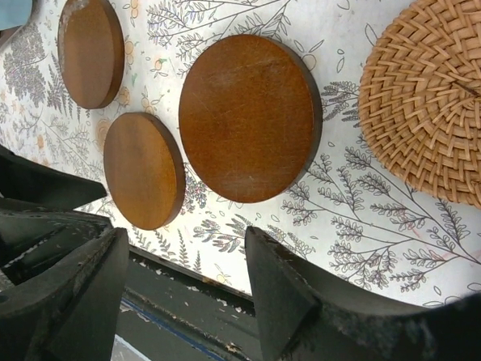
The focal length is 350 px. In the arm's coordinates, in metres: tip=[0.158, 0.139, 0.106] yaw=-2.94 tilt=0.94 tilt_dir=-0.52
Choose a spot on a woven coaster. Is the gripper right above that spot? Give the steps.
Woven coaster: pixel (443, 97)
Spot straight below the gripper: (306, 181)
Error right in the image: about 0.064 m
Error up in the image: about 0.053 m
Image right, in the arm's axes = (cos(yaw), sin(yaw)) = (cos(-2.94), sin(-2.94)) = (-0.980, -0.200)
Image up, in the arm's axes = (-sin(yaw), cos(yaw)) = (0.200, -0.980)
Move = error right * image right + error up * image up = 0.064 * (-0.980, -0.200) + 0.053 * (0.200, -0.980) = (-0.052, -0.065) m
Target = tip + move = (0.158, 0.139) + (-0.052, -0.065) = (0.106, 0.074) m
Distance to move = sqrt((-0.052)^2 + (-0.065)^2) = 0.083 m
Lined up (within 0.02 m)? 0.083 >= 0.02, so no
